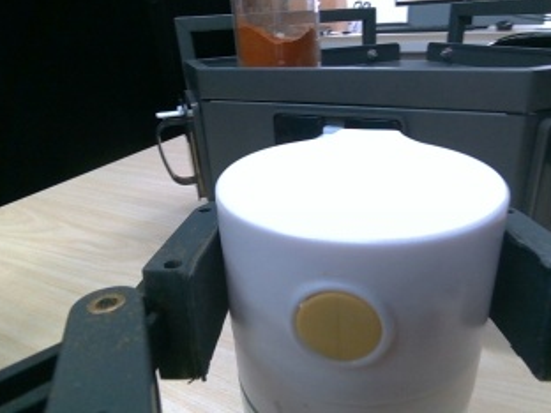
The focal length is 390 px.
**Question:** is the round yellow disc near (338,327) thinner than 30 mm across
**Answer:** yes

**Question:** Looking at this photo, what's the depth of the round yellow disc near (338,327)?
**Answer:** approximately 67 mm

**Question:** What distance separates the white container near (359,281) from the camera?
**Answer:** approximately 64 mm

